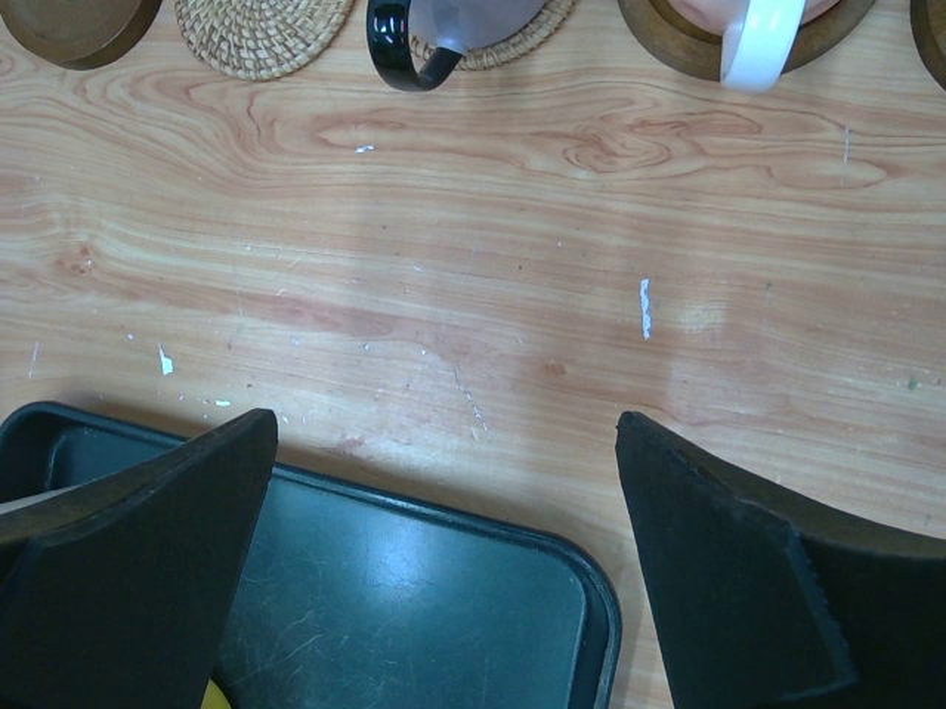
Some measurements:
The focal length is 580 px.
Counting only the direction the gripper points, the tan coaster @ (257, 40) is ahead of the jaw tips by 23.0 centimetres.
The black tray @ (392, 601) lies roughly 17.0 centimetres from the fingertips.
Compared with the jaws, the tan coaster @ (257, 40) is off to the left.
